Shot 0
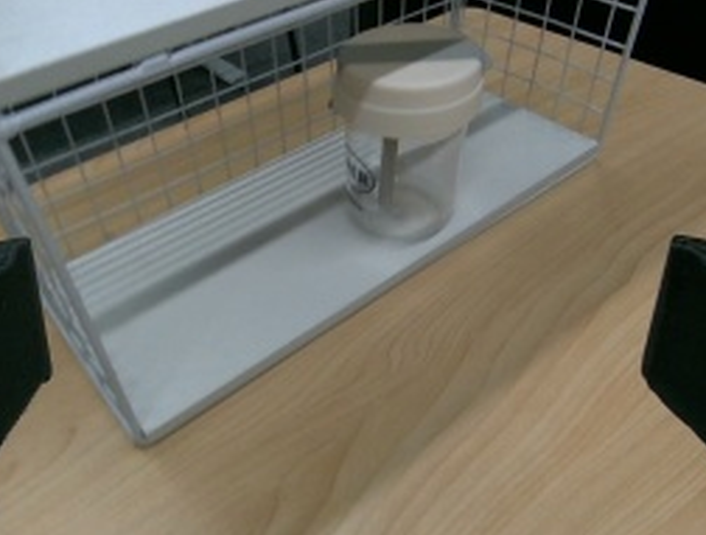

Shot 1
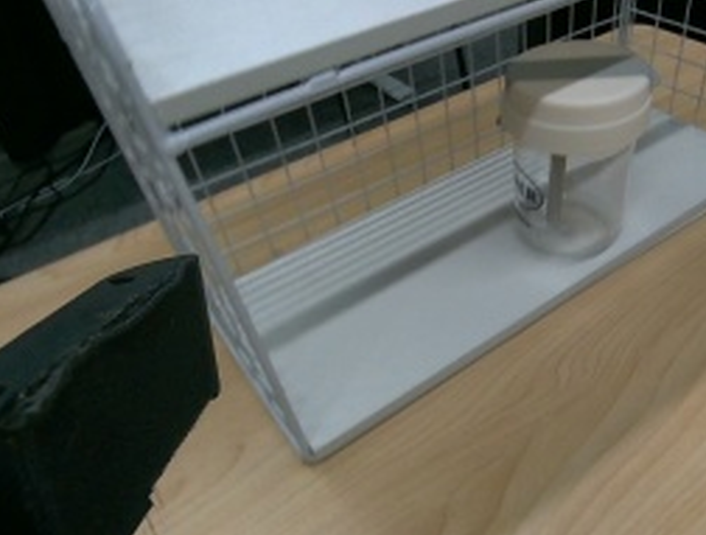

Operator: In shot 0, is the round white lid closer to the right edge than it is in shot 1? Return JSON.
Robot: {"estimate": "no"}
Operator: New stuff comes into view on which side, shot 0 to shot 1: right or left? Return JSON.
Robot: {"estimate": "left"}
